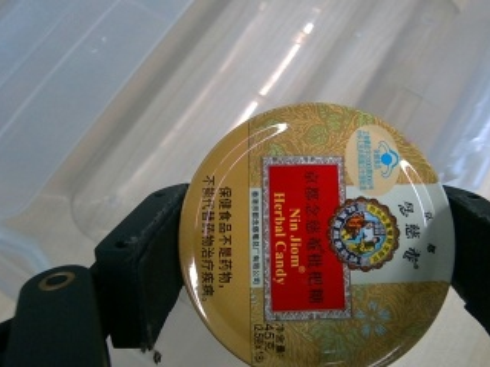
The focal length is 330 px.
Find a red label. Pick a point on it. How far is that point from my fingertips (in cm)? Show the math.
Where the fingertips would meet: pixel (310, 205), depth ≈ 11.4 cm
Red label: pixel (305, 271), depth ≈ 7.8 cm
Ahead = object depth - fingertip depth = 7.8 - 11.4 = -3.6 cm
Right of the fingertips ≈ -0.4 cm
Down from the fingertips ≈ 1.3 cm
Distance = √(ahead² + right² + down²) = √((-3.6)² + (-0.4)² + 1.3²) = 3.8 cm
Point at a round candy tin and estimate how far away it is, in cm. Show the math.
Location: (316, 224)
Edge pixels: (181, 234), (452, 234)
Size in pixels = 452 - 181 = 271 px
Physical size ≈ 6.6 cm
Depth = focal length × physical size / size in pixels = 330 × 6.6 / 271 = 8.0 cm
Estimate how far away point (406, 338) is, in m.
0.08
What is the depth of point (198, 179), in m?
0.08
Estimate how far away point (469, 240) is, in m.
0.08
